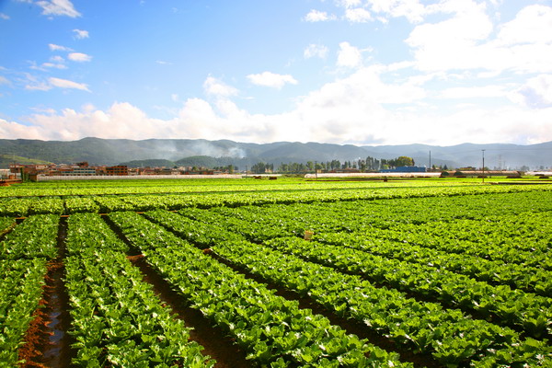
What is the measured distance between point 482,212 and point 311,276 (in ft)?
61.2

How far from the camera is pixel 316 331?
19.3 feet

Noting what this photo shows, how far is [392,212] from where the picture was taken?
2217 cm

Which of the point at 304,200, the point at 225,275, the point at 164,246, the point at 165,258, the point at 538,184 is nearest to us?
the point at 225,275

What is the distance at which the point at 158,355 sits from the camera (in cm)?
536

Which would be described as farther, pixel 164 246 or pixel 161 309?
pixel 164 246

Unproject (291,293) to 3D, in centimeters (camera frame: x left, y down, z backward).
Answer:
(-41, 299, -899)

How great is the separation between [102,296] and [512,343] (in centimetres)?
831

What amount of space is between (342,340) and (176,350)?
9.14ft

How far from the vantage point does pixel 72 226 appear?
17.2 m

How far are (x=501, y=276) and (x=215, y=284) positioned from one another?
766cm

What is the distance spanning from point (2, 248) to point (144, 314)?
9810 mm

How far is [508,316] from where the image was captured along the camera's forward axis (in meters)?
6.73

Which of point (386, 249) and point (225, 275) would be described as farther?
point (386, 249)

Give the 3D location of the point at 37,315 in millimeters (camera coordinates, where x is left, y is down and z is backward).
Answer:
(5523, 3033, -7648)

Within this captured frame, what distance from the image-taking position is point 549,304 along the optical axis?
23.2ft

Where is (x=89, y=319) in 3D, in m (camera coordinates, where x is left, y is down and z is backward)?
(3.71, 2.70, -6.59)

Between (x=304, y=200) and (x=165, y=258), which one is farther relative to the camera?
(x=304, y=200)

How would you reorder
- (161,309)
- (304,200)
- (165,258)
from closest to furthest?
(161,309), (165,258), (304,200)

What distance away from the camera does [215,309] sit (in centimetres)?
708

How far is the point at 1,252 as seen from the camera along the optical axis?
1222cm

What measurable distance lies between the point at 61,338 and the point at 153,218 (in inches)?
571

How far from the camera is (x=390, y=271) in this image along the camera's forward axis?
31.0ft
